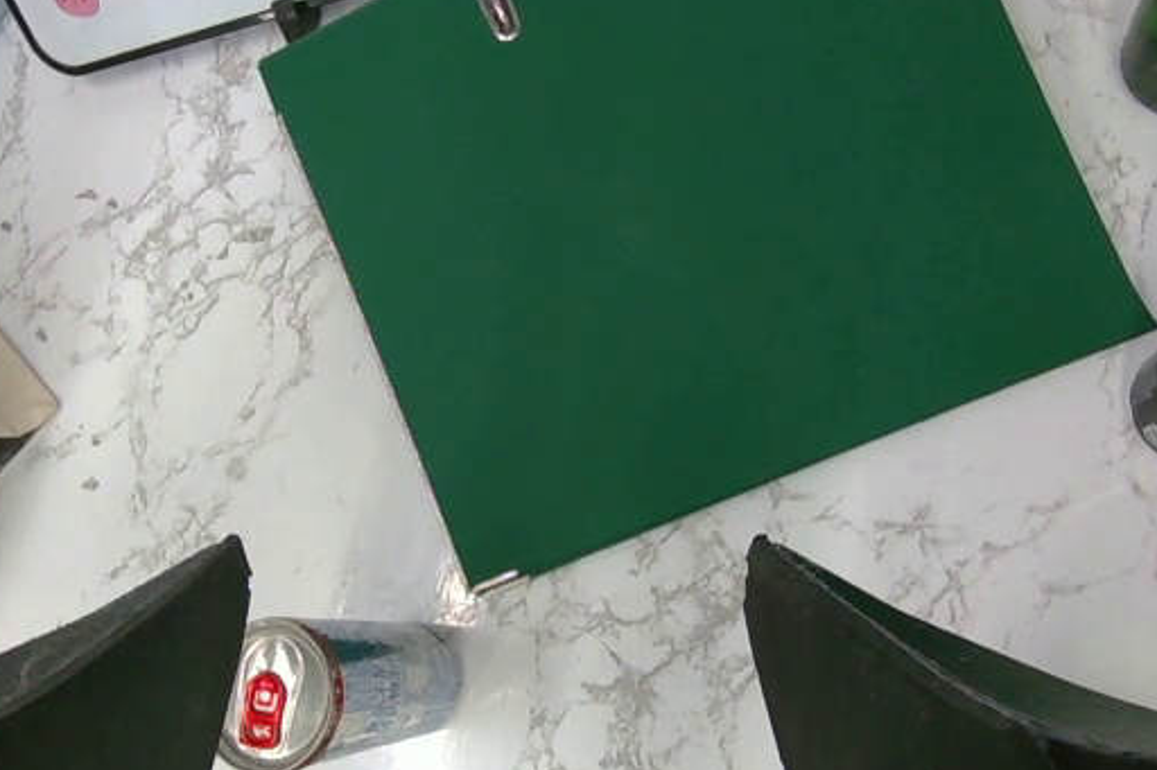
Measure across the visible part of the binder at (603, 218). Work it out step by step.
Real span ~ 31.0 cm
Opposite edges: (365, 316), (1017, 49)
Span in pixels = sqrt((1017 - 365)**2 + (316 - 49)**2) = 705 px
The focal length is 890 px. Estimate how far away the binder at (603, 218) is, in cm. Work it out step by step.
Depth = focal length * real span / span in pixels = 890 * 31.0 / 705 = 39.1 cm
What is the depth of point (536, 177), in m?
0.407
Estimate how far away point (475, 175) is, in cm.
41.2
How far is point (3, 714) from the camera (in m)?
0.079
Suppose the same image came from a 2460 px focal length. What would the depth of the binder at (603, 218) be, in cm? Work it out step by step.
Depth = focal length * real span / span in pixels = 2460 * 31.0 / 705 = 108.2 cm
